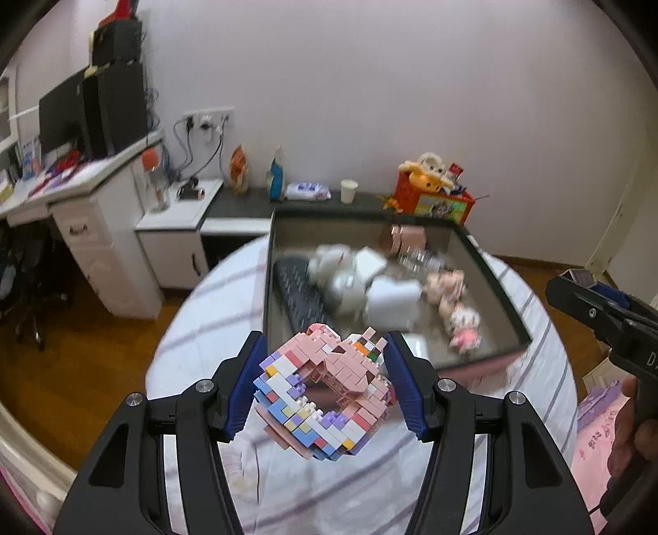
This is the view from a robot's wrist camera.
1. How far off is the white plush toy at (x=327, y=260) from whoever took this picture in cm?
25.7 centimeters
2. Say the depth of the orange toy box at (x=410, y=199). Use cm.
100.2 centimeters
